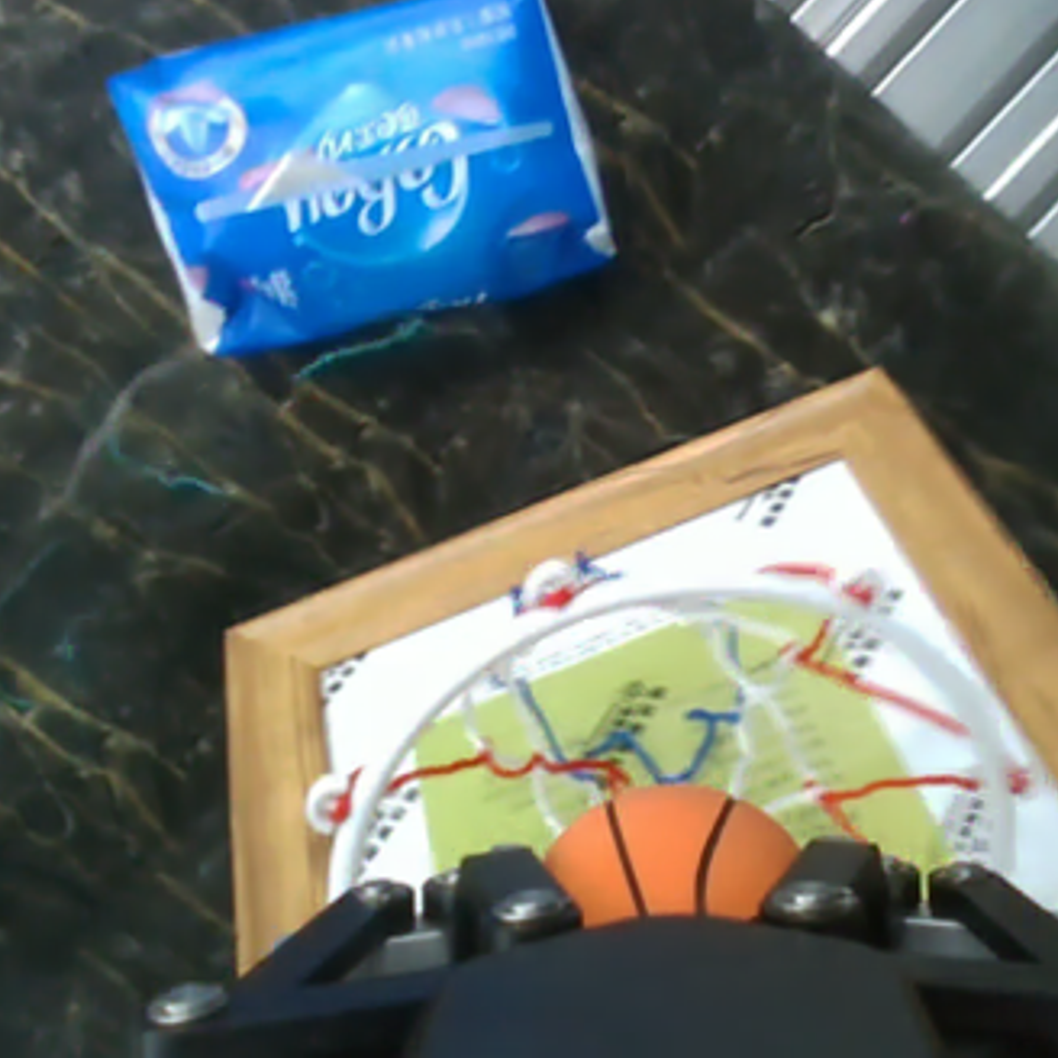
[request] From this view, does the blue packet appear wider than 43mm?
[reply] yes
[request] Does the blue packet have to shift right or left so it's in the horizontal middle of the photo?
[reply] right
